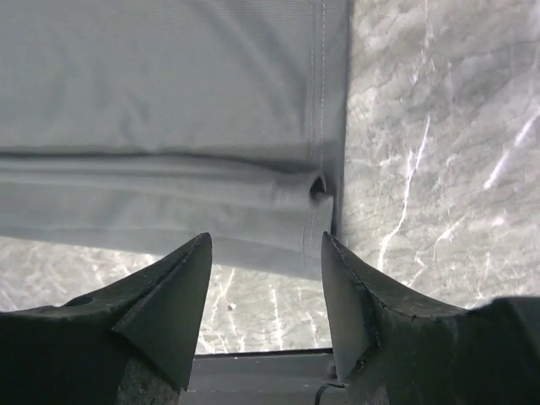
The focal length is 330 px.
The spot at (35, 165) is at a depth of 30 cm.
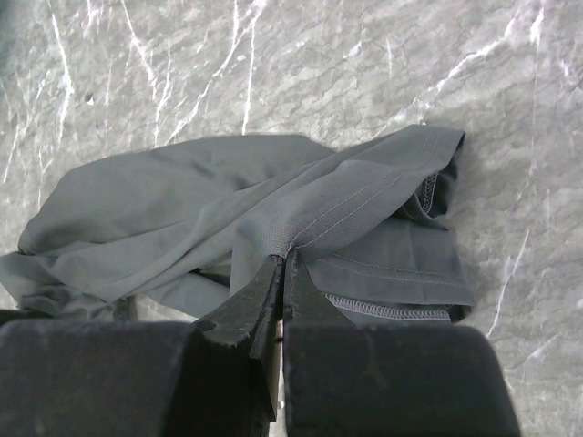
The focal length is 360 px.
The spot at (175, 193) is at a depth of 34 cm.
